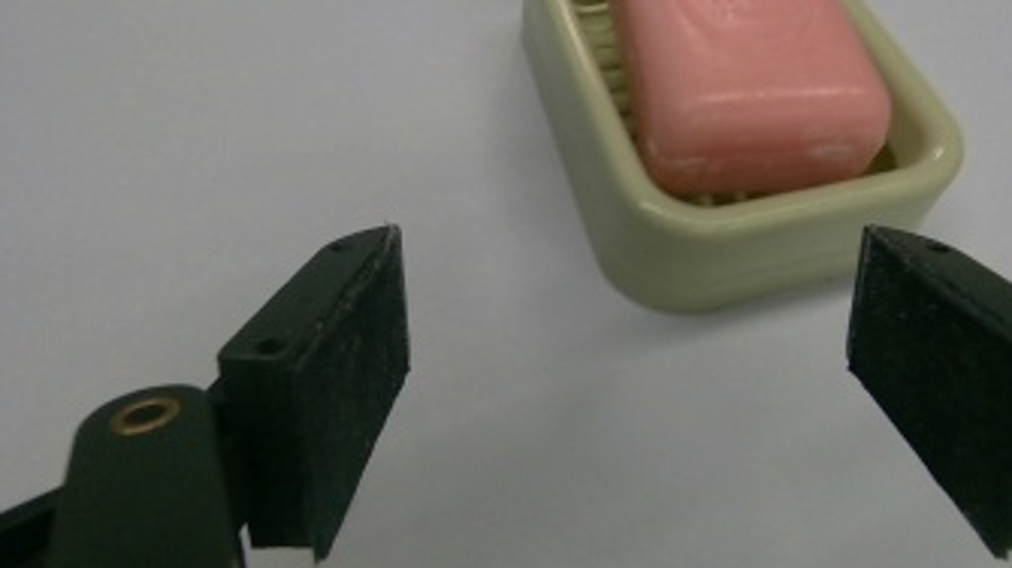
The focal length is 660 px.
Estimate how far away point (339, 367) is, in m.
0.076
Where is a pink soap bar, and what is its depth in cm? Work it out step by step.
Position in the image: (756, 86)
Edge pixels: (631, 71), (854, 31)
Size in the image = sqrt((854 - 631)^2 + (71 - 31)^2) = 227 px
Actual size: about 5.4 cm
Distance from the camera = focal length * actual size / size in the image = 660 * 5.4 / 227 = 15.7 cm
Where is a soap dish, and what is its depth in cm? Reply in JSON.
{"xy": [693, 252], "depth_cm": 14.1}
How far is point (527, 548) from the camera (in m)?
0.129
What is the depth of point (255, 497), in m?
0.069
